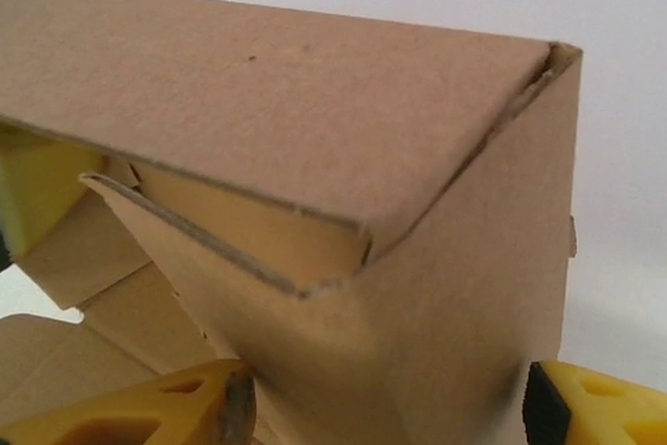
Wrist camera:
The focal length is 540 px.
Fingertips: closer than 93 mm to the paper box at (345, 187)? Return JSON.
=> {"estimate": true}
